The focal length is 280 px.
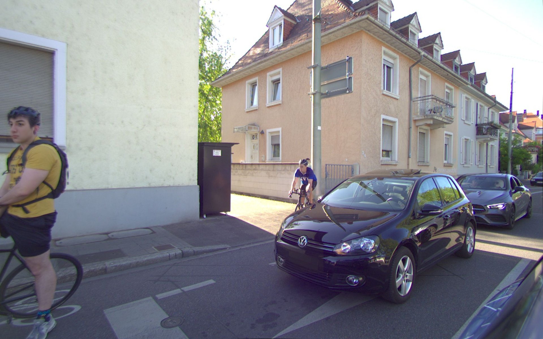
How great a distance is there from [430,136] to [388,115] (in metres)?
5.31

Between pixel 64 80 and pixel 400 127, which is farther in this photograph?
pixel 400 127

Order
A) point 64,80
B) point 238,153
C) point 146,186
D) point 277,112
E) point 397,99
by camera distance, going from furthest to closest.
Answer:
point 238,153 > point 277,112 > point 397,99 > point 146,186 > point 64,80

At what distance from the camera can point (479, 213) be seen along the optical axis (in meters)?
7.26

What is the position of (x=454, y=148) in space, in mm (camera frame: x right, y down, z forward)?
(13054, -1212, 19636)

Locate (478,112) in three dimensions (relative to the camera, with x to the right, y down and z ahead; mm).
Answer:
(17413, -4310, 23269)

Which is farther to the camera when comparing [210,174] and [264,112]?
[264,112]

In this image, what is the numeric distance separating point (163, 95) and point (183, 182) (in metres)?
2.07

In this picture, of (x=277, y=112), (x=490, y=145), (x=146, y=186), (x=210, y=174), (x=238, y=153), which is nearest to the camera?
(x=146, y=186)

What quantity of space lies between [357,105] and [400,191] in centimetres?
725

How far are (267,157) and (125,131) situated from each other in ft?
36.8

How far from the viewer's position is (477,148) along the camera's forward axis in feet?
76.4

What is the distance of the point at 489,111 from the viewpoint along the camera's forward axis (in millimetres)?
25182

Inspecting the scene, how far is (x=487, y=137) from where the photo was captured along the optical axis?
76.5 ft

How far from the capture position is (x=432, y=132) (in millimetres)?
17039

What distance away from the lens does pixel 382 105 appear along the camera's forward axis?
43.3 feet

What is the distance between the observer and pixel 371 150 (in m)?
12.6

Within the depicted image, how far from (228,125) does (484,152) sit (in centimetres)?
2271

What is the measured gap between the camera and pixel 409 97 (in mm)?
14992

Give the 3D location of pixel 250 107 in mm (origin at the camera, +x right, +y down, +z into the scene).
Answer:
(-1133, -3655, 18114)

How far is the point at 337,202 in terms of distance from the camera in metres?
4.63

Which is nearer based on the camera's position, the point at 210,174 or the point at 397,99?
the point at 210,174

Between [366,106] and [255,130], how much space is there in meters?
7.64
